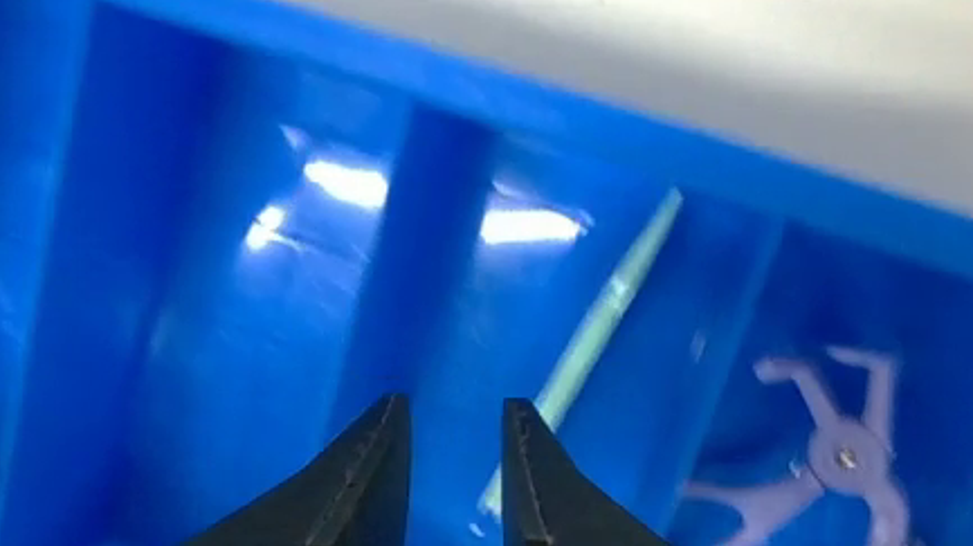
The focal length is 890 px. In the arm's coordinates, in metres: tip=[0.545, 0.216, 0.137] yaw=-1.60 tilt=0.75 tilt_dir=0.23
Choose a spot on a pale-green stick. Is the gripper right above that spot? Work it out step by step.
Pale-green stick: at (603, 322)
Where the gripper would land: (558, 312)
Error right in the picture ≈ 0.013 m
Error up in the picture ≈ -0.001 m
Picture right, in the arm's axes = (cos(yaw), sin(yaw)) = (cos(-1.60), sin(-1.60)) = (-0.029, -1.000)
Picture up, in the arm's axes = (-sin(yaw), cos(yaw)) = (1.000, -0.029)
Move = error right · picture right + error up · picture up = 0.013 · (-0.029, -1.000) + (-0.001) · (1.000, -0.029) = (-0.001, -0.013) m
Target = tip + move = (0.545, 0.216) + (-0.001, -0.013) = (0.544, 0.203) m
Distance to move = √((-0.001)² + (-0.013)²) = 0.013 m
Lined up (within 0.02 m)? 0.013 < 0.02, so yes
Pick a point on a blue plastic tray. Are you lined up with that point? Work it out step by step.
Blue plastic tray: at (423, 61)
Where the gripper would land: (558, 312)
Error right in the picture ≈ -0.012 m
Error up in the picture ≈ 0.061 m
Picture right, in the arm's axes = (cos(yaw), sin(yaw)) = (cos(-1.60), sin(-1.60)) = (-0.029, -1.000)
Picture up, in the arm's axes = (-sin(yaw), cos(yaw)) = (1.000, -0.029)
Move = error right · picture right + error up · picture up = -0.012 · (-0.029, -1.000) + 0.061 · (1.000, -0.029) = (0.061, 0.010) m
Target = tip + move = (0.545, 0.216) + (0.061, 0.010) = (0.606, 0.226) m
Distance to move = √(0.061² + 0.010²) = 0.062 m
Lined up (within 0.02 m)? 0.062 ≥ 0.02, so no
